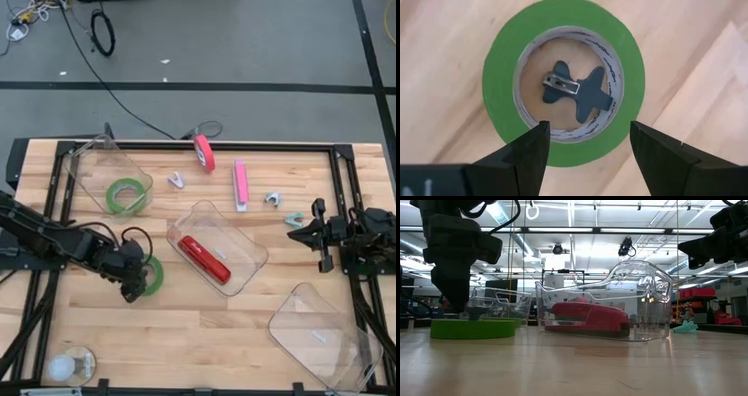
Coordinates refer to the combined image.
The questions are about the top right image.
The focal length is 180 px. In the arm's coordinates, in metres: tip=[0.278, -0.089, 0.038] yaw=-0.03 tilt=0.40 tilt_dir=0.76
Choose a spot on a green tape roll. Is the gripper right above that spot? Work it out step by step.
Green tape roll: pixel (503, 71)
Where the gripper would land: (571, 117)
Offset right in the picture ≈ -0.052 m
Offset up in the picture ≈ 0.037 m
Picture right, in the arm's axes = (cos(yaw), sin(yaw)) = (cos(-0.03), sin(-0.03)) = (1.000, -0.030)
Picture up, in the arm's axes = (-sin(yaw), cos(yaw)) = (0.030, 1.000)
Move = offset right · picture right + offset up · picture up = -0.052 · (1.000, -0.030) + 0.037 · (0.030, 1.000) = (-0.051, 0.039) m
Goal = tip + move = (0.278, -0.089) + (-0.051, 0.039) = (0.227, -0.050) m
Distance to move = √((-0.051)² + 0.039²) = 0.064 m
Lined up (within 0.02 m)? 0.064 ≥ 0.02, so no
